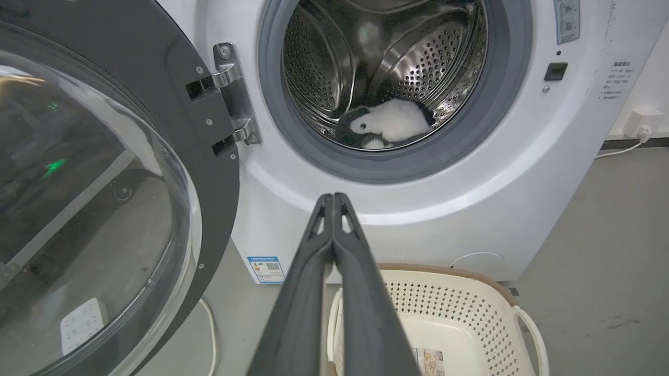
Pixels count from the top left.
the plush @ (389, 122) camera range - 54.8cm.
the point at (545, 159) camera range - 35.7cm.
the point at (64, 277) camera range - 24.5cm.
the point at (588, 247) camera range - 62.3cm.
